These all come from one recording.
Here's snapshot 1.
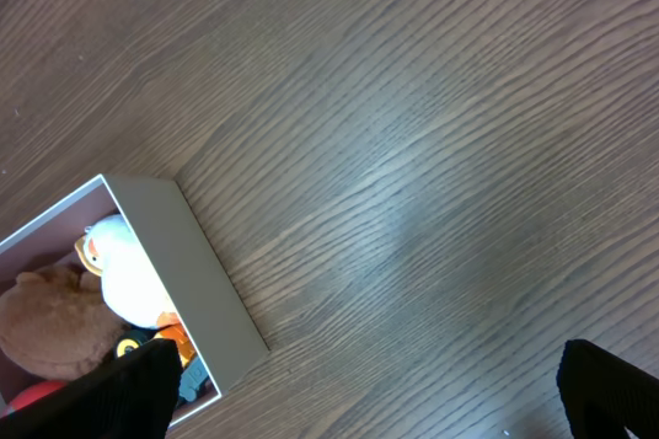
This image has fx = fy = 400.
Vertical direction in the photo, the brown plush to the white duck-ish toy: up.
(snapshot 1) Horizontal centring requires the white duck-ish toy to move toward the right.
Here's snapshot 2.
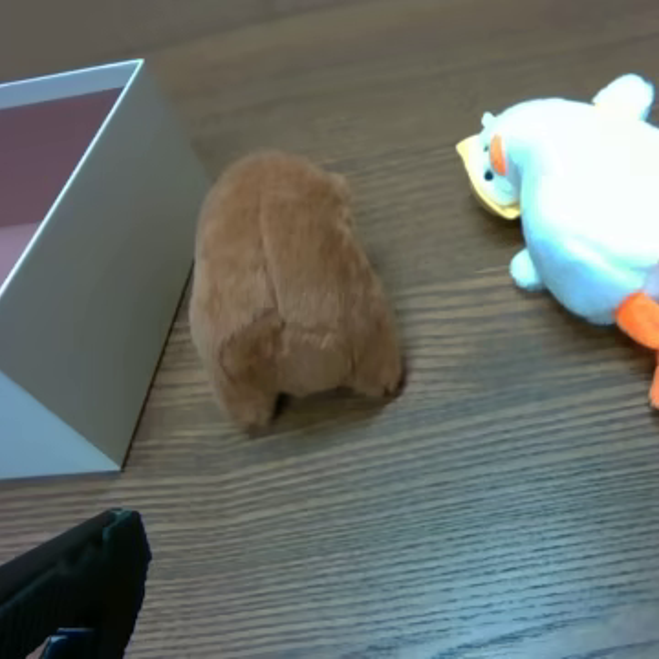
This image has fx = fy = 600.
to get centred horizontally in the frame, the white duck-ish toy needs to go left.
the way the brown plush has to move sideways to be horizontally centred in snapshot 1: right.
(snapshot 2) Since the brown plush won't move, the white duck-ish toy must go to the left in the image to meet it.
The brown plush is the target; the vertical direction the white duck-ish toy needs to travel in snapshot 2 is down.
